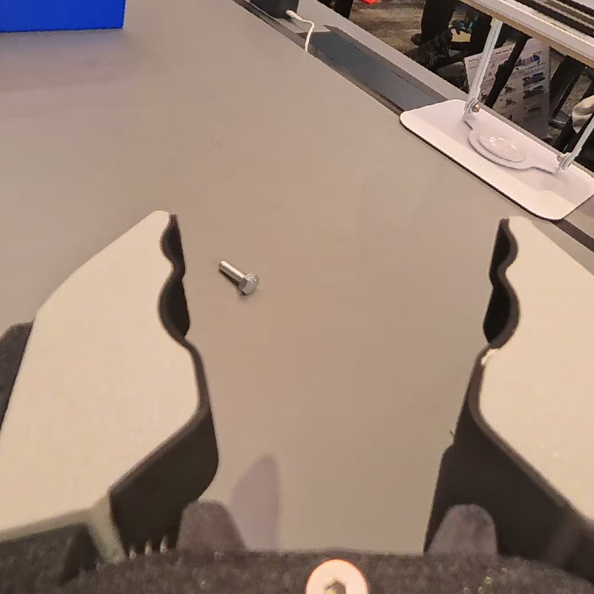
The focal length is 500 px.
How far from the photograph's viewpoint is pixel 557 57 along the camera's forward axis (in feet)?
6.206

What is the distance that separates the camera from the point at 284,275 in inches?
14.42

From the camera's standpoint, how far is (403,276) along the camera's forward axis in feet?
1.289

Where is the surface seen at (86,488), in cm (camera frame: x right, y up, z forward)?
(-2.5, -2.3, 6.7)

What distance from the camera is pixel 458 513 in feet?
0.204

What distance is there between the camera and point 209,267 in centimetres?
35.7

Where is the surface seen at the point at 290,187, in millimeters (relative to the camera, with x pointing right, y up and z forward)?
(-4, 100, 442)

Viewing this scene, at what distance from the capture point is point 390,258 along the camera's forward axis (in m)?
0.404

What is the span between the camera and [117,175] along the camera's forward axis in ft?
1.319

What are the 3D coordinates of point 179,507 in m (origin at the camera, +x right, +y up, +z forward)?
(-0.016, -0.029, 0.076)

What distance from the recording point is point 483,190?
1.674 ft

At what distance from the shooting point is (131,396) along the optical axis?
0.078 metres
